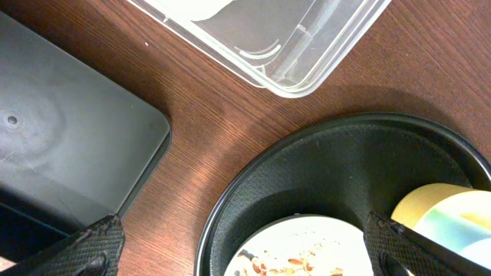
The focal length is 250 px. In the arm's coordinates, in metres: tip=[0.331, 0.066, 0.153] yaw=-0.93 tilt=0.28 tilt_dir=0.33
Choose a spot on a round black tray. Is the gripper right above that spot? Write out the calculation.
Round black tray: pixel (341, 169)
Going straight down, the gripper lands at: (231, 140)
Error right in the picture ≈ 0.121 m
Error up in the picture ≈ -0.034 m
Picture right, in the arm's axes = (cos(yaw), sin(yaw)) = (cos(-0.93), sin(-0.93)) = (0.598, -0.802)
Picture up, in the arm's axes = (-sin(yaw), cos(yaw)) = (0.802, 0.598)
Move = error right × picture right + error up × picture up = 0.121 × (0.598, -0.802) + (-0.034) × (0.802, 0.598) = (0.045, -0.117) m
Goal = tip + move = (0.331, 0.066) + (0.045, -0.117) = (0.376, -0.051) m
Length of the move = √(0.045² + (-0.117)²) = 0.125 m
Lined up (within 0.02 m)? 0.125 ≥ 0.02, so no
